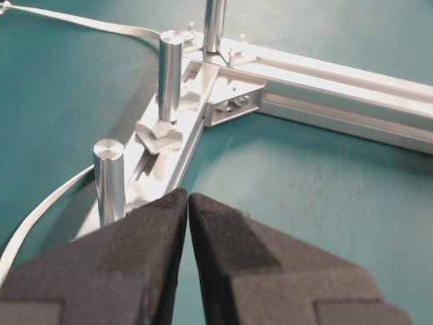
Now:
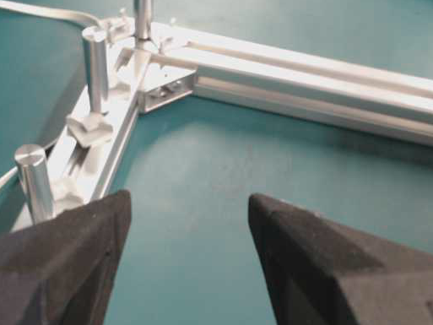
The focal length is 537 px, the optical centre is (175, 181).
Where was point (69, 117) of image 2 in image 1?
[138, 123]
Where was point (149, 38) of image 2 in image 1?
[218, 52]
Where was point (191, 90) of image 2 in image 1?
[257, 107]
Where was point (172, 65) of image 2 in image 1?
[240, 80]
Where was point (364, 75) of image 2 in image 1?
out of view
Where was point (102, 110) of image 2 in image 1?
[171, 118]
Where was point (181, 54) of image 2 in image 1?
[249, 68]
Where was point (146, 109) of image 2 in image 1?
[212, 123]
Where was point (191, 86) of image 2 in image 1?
[257, 102]
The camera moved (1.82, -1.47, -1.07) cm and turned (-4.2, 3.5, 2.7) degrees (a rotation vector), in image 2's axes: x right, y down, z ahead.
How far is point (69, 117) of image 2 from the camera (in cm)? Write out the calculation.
In image 1: (138, 123)
Lens distortion: small
Corrected for the turn = (138, 123) rotated by (4.2, -3.5, -2.7) degrees = (101, 85)
Shift in x = 101 - 69 = 32 px
Pixels from centre = 101 - 175 = -74 px
Depth = (focal length × move right - pixels from centre × move ahead) / shift = (537 × 1.82 - (-74) × (-1.07)) / 32 = (977.34 - 79.18) / 32 = 898.16 / 32 = 28.1 cm
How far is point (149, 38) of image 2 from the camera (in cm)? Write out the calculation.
In image 1: (218, 52)
Lens distortion: small
Corrected for the turn = (218, 52) rotated by (4.2, -3.5, -2.7) degrees = (178, 9)
Shift in x = 178 - 149 = 29 px
Pixels from centre = 178 - 175 = 3 px
Depth = (focal length × move right - pixels from centre × move ahead) / shift = (537 × 1.82 - 3 × (-1.07)) / 29 = (977.34 - (-3.21)) / 29 = 980.55 / 29 = 33.8 cm
